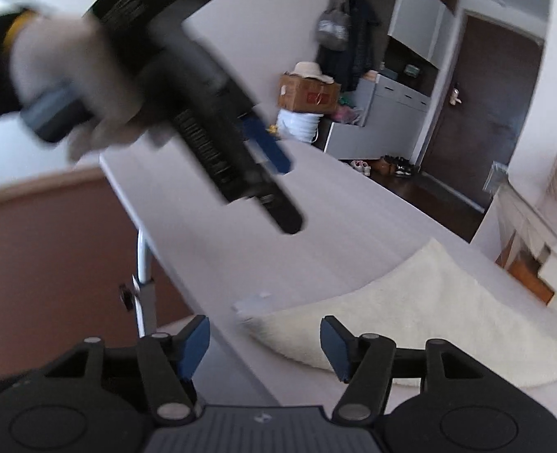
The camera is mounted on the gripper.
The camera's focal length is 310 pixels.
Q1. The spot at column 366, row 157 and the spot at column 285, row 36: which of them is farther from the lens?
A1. spot at column 366, row 157

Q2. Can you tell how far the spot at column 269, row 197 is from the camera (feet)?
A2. 0.5

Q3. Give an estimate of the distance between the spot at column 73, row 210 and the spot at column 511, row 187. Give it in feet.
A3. 5.6

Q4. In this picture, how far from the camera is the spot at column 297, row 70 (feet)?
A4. 6.3

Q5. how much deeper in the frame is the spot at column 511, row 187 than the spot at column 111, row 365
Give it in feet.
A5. 1.3

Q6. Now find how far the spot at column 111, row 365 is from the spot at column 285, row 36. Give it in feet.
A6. 7.2

